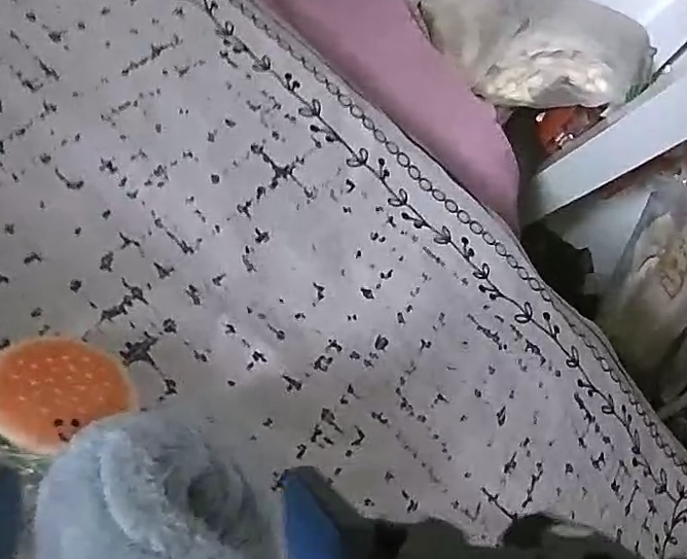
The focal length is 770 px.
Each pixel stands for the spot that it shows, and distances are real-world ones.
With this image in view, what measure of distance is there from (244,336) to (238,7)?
244 millimetres

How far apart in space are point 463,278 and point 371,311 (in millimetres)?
83

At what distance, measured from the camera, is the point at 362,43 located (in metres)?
0.573

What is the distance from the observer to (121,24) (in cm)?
41.1

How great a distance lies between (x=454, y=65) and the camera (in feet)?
1.976

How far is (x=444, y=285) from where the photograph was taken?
17.51 inches

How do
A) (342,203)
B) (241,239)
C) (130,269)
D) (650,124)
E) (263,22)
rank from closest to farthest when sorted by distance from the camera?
(130,269), (241,239), (342,203), (263,22), (650,124)

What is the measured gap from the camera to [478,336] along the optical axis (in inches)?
17.12

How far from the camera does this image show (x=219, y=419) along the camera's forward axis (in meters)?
0.314

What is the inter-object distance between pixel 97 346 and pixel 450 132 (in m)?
0.356

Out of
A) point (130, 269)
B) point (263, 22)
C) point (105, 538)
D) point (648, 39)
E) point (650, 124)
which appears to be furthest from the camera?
point (648, 39)

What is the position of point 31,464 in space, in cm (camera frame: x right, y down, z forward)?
(-10.5, 6.4, 24.1)

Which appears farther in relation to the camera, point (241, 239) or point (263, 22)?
point (263, 22)

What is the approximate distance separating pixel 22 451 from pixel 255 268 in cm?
16.8

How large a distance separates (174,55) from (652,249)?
1.977ft

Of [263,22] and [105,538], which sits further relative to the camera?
[263,22]

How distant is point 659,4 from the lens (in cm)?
83.1

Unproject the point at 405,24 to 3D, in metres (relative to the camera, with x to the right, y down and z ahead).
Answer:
(0.057, -0.203, 0.595)

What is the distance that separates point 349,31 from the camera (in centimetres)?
57.5

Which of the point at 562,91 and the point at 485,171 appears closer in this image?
the point at 485,171

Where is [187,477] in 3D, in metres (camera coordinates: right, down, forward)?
(-0.043, 0.057, 0.212)

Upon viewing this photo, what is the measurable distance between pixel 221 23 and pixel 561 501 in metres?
0.350

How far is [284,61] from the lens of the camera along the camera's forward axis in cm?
47.2
